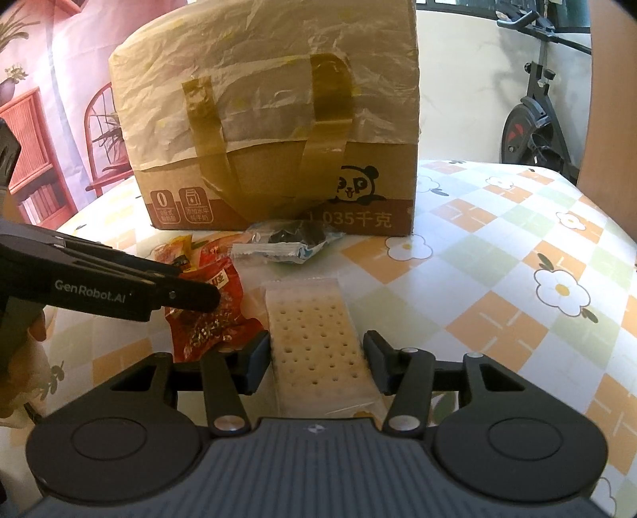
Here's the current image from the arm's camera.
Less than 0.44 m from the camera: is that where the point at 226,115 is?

Yes.

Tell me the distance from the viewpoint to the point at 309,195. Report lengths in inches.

The camera is 8.5 in from the point at 309,195.

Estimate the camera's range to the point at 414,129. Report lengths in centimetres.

The point at 414,129 sits about 19.1 cm away.

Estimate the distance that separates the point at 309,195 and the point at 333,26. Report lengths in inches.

Roughly 5.1 in in a straight line.

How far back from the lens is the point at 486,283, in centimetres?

It's roughly 19.4 cm from the lens.

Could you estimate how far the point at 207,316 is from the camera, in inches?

Approximately 6.9 in.

